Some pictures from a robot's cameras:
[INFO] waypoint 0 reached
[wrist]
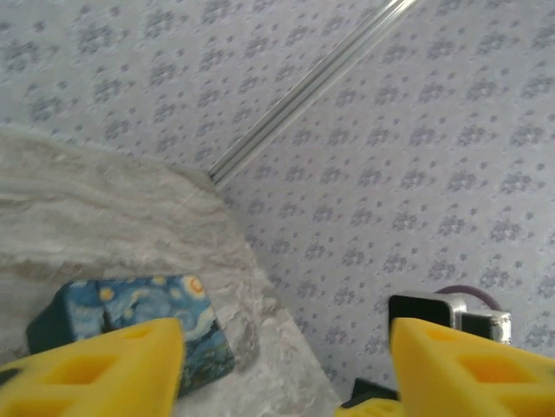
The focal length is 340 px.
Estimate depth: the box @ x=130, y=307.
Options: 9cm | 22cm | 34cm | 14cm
34cm

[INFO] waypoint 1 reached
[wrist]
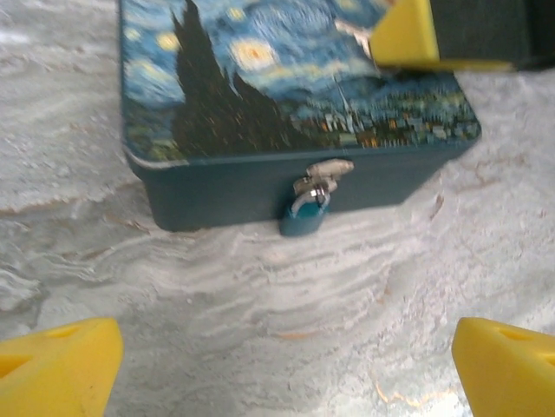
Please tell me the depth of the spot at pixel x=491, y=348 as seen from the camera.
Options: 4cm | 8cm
8cm

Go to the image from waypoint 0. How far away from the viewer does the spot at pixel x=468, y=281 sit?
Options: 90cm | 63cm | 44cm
63cm

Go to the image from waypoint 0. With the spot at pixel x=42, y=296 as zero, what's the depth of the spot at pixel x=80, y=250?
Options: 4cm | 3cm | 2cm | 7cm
7cm

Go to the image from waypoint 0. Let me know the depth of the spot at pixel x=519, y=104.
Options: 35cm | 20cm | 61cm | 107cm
61cm

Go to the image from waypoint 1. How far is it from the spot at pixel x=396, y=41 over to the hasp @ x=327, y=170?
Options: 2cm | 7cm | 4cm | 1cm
7cm

